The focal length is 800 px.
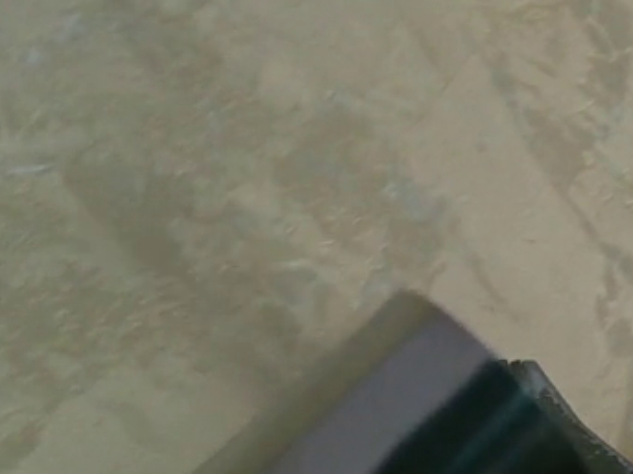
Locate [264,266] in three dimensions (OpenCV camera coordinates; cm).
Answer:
(-1.4, 0.9, 25.1)

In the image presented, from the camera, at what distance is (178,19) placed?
0.243 meters

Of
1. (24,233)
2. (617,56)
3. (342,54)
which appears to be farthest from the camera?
(617,56)

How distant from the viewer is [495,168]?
0.993 feet

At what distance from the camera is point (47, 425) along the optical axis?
0.719 ft

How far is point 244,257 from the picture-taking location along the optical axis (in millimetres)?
248

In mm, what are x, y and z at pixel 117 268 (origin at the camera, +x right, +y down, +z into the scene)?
(-52, 9, 230)

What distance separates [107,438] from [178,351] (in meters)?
0.029

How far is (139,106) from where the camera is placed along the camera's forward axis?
23.6 centimetres

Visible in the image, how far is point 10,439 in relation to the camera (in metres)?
0.215

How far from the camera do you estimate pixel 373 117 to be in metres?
0.276

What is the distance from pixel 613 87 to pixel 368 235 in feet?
0.498

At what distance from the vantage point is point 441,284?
0.937 feet

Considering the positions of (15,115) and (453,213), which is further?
(453,213)

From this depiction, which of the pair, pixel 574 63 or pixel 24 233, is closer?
pixel 24 233

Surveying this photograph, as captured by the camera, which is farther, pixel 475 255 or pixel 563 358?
pixel 563 358

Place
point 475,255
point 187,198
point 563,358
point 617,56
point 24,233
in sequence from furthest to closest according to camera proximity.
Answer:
point 617,56, point 563,358, point 475,255, point 187,198, point 24,233

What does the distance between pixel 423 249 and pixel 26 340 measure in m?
0.129

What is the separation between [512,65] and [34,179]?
0.181 m

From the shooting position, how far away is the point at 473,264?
29.4 centimetres

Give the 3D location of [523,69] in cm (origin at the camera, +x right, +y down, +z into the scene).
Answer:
(8.4, -6.8, 31.4)

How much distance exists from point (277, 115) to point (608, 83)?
16.7cm

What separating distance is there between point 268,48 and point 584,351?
17.9cm
